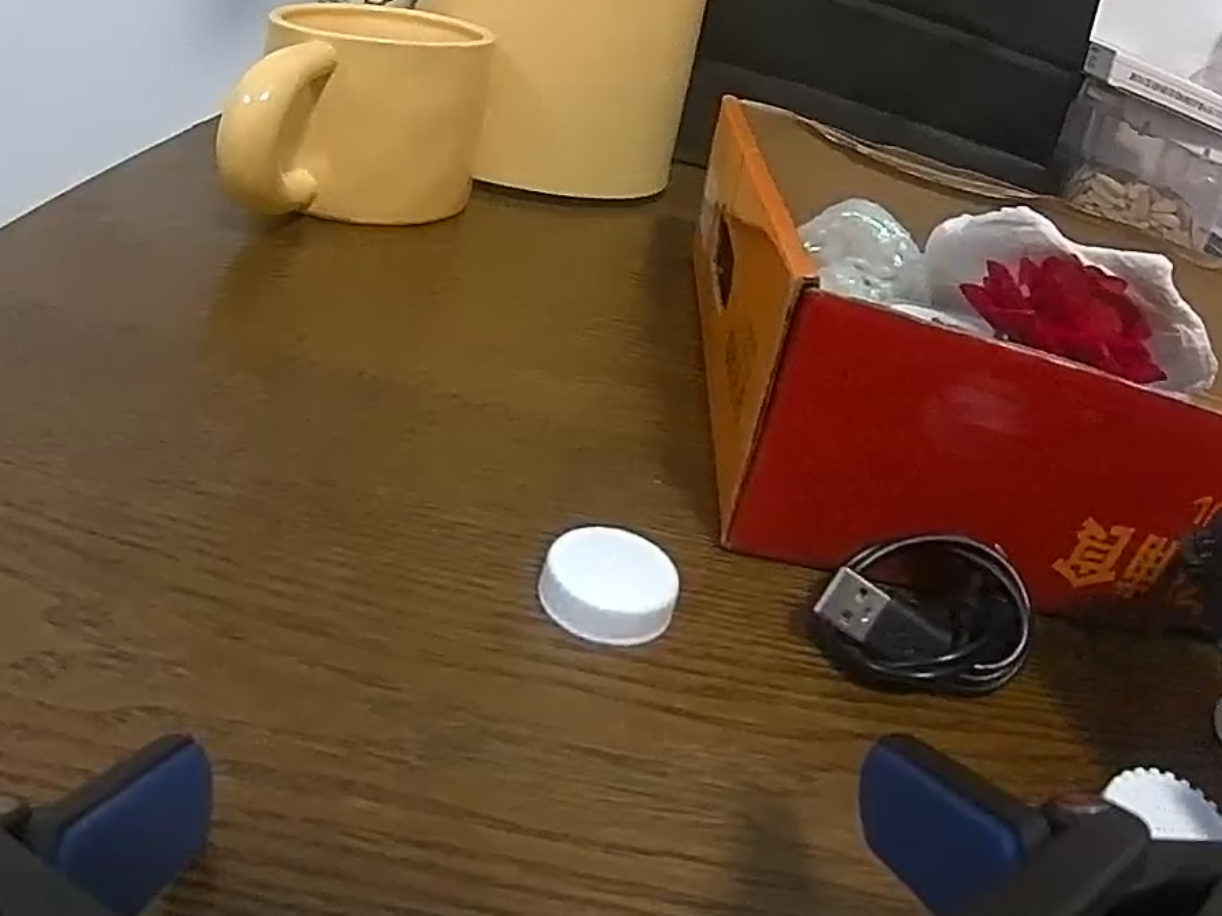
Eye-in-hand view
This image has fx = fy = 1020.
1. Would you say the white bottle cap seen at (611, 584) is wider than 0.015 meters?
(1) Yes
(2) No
1
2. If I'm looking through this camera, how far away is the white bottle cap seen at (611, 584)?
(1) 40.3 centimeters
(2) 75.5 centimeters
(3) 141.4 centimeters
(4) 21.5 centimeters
4
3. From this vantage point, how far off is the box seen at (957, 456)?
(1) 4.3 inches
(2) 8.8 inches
2
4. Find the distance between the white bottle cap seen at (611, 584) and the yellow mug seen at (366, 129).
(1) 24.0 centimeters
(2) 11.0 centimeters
1
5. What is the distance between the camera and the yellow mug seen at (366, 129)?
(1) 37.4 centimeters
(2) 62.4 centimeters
1
